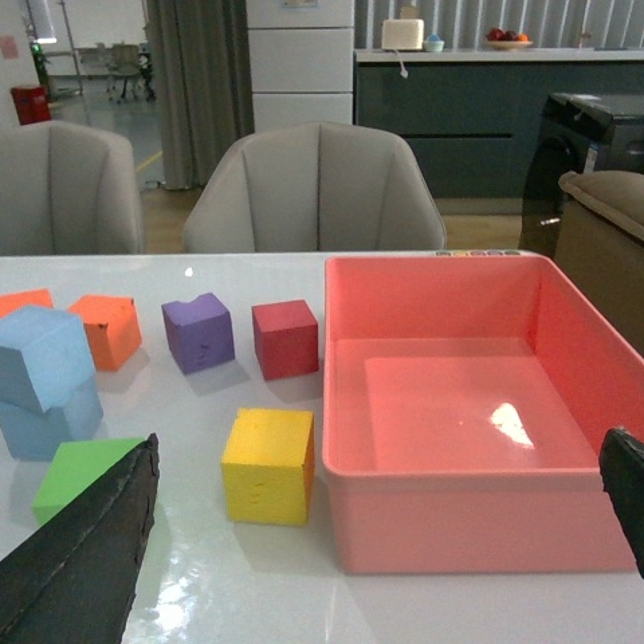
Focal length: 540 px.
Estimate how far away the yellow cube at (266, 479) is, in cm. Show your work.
Physical size ≈ 8.8 cm
Edges: (263, 524), (271, 407)
Size in pixels = √((271 - 263)² + (524 - 407)²) = 117 px
Depth = focal length × physical size / size in pixels = 540 × 8.8 / 117 = 40.6 cm
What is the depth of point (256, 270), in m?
0.831
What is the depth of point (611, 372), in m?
0.444
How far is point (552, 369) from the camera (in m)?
0.558
